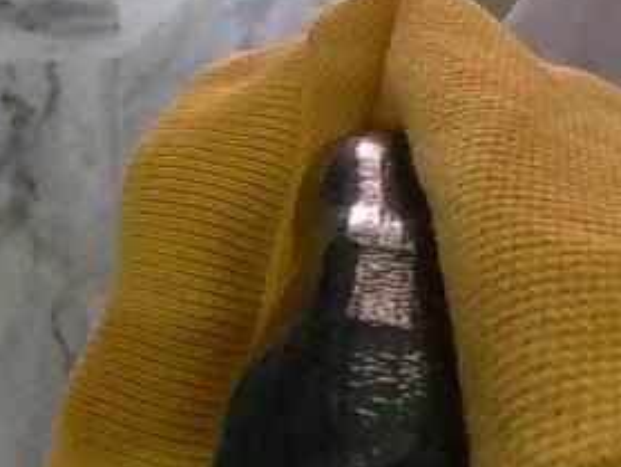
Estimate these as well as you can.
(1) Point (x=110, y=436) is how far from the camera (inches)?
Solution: 4.0
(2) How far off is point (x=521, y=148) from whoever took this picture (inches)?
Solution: 2.8
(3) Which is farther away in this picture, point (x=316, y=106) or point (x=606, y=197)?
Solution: point (x=316, y=106)
